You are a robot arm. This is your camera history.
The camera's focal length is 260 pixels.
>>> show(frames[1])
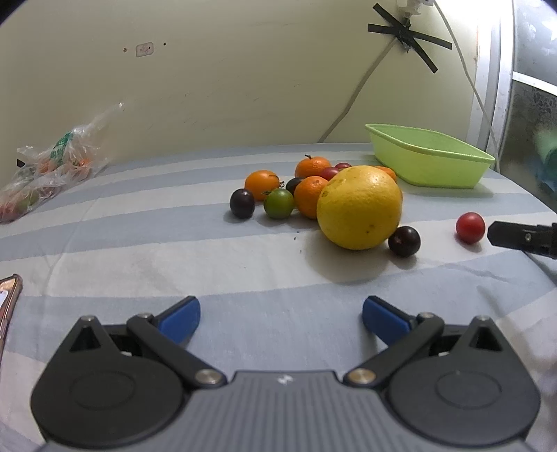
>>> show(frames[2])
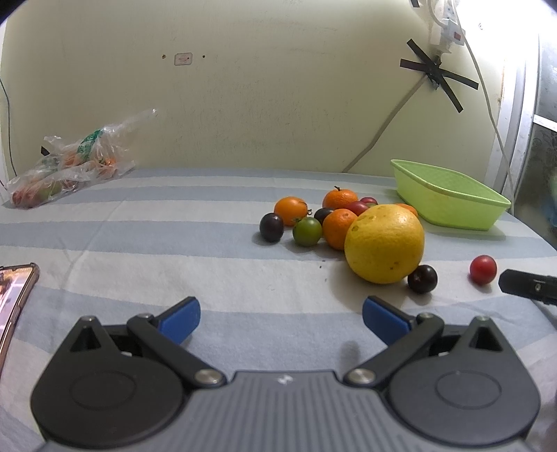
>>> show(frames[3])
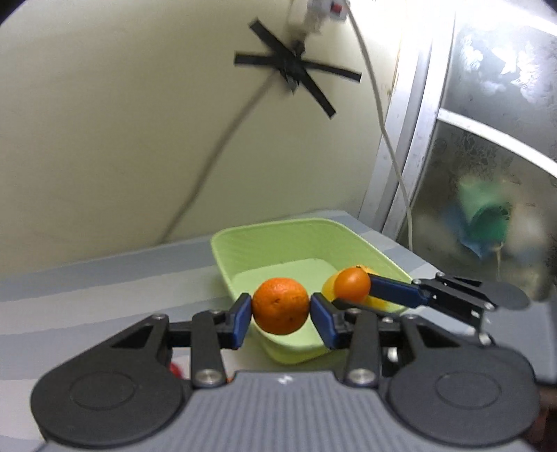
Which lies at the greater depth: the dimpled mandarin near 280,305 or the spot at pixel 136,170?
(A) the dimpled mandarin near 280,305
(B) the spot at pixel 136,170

(B) the spot at pixel 136,170

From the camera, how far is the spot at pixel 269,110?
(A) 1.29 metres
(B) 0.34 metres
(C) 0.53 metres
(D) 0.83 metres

(B) 0.34 metres

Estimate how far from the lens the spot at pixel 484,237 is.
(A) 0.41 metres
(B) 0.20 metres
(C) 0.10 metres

(A) 0.41 metres

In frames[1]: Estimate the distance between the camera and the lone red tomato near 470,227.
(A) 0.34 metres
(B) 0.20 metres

(B) 0.20 metres

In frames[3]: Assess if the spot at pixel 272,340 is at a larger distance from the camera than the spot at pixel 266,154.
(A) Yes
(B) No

(B) No

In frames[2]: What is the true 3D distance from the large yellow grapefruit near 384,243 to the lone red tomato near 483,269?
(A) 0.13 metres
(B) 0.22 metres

(A) 0.13 metres

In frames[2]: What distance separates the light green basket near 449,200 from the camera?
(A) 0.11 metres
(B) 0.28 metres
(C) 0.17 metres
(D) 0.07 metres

(B) 0.28 metres

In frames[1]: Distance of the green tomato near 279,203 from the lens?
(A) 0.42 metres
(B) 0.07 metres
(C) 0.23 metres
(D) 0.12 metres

(C) 0.23 metres

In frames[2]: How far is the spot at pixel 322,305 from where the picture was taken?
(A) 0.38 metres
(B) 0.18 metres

(B) 0.18 metres

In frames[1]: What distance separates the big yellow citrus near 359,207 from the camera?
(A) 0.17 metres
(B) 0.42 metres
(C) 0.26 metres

(A) 0.17 metres

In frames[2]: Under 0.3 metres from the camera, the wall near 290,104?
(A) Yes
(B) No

(B) No

